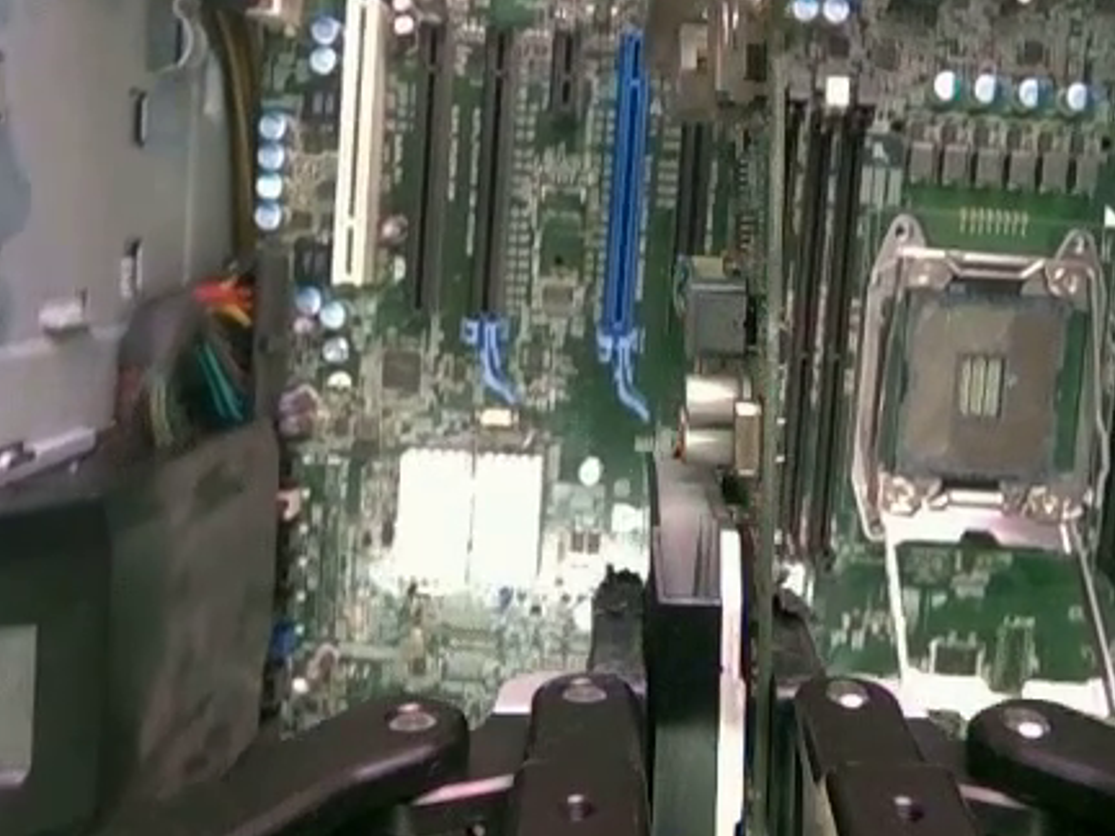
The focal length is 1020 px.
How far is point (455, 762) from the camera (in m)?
0.095
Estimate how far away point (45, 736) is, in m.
0.199
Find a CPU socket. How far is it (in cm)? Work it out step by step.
Location: (979, 396)
Edges: (971, 533), (988, 255)
Span in pixels = √((988 - 971)² + (533 - 255)²) = 279 px
True span ≈ 8.7 cm
Depth = focal length · true span / span in pixels = 1020 · 8.7 / 279 = 31.8 cm
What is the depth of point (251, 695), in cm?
29.5
